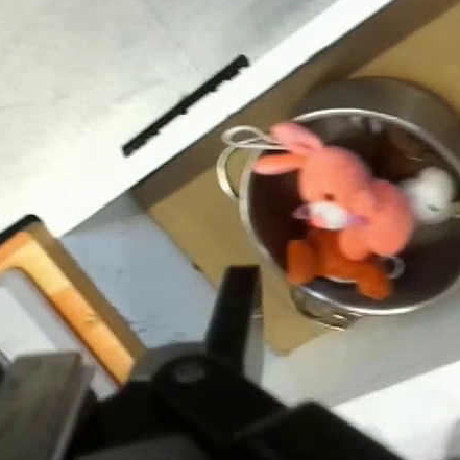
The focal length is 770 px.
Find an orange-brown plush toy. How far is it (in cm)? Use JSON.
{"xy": [317, 260], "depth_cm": 40.9}
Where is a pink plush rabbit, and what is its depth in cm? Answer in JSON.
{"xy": [359, 208], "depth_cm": 37.3}
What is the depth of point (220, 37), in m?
0.98
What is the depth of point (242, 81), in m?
0.35
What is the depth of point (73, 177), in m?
1.18
